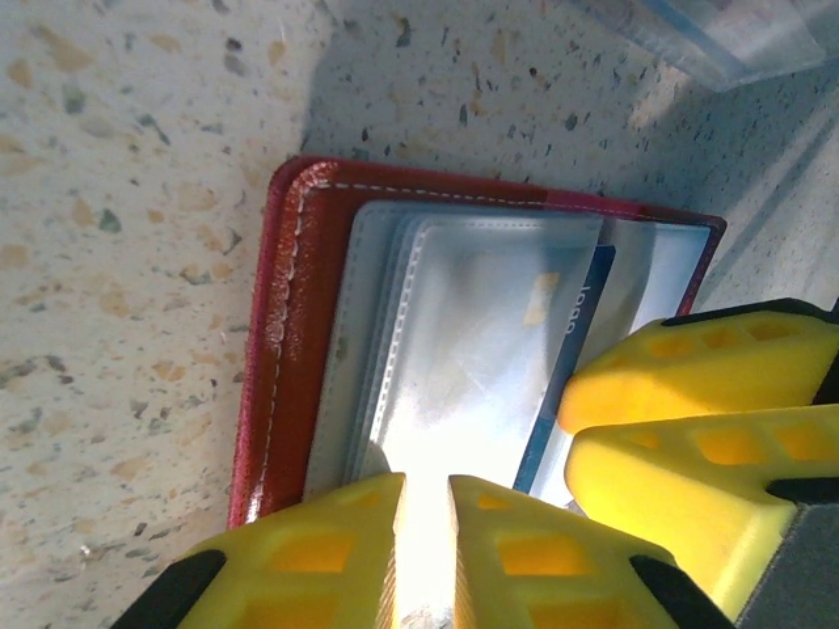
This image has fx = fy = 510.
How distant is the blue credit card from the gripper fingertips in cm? Approximately 6.5 cm
